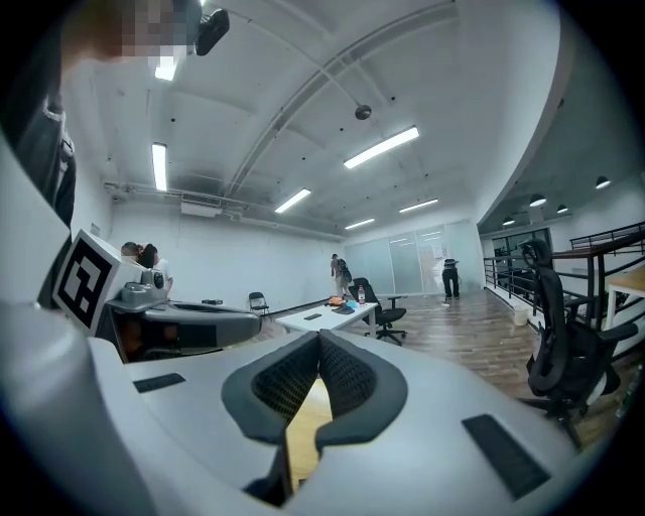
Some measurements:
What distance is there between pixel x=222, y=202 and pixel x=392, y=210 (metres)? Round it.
About 6.0 m.
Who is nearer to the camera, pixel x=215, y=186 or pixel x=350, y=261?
Pixel x=215, y=186.
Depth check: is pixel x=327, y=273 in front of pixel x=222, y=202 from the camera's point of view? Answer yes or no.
No.
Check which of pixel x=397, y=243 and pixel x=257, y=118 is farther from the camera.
Pixel x=397, y=243.
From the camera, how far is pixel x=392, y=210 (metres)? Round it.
About 5.8 m.
